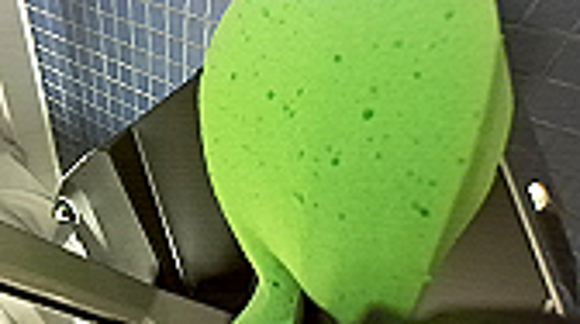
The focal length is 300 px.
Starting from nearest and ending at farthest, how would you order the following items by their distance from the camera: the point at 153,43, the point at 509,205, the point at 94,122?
the point at 509,205
the point at 153,43
the point at 94,122

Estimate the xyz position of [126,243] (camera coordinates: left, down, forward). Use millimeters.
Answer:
(239, 120, 460)

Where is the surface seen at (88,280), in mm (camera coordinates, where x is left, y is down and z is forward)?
(145, 87, 225)

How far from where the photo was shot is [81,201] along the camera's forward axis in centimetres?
49.1

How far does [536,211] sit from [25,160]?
1.293 m

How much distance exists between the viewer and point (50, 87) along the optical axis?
3.036 ft

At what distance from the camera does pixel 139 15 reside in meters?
0.643

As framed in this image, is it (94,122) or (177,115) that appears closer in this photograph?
(177,115)

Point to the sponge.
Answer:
(353, 146)

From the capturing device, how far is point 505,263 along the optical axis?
0.656ft

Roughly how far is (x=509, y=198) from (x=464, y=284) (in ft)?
0.221

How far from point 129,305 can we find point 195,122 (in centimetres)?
20.5

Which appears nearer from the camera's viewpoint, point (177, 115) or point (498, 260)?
point (498, 260)

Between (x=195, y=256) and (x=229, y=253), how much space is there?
0.250 feet

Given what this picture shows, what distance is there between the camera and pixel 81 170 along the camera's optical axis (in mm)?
467

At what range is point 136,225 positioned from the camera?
42.7 cm

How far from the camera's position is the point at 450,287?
0.702 ft

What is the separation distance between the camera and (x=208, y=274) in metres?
0.418
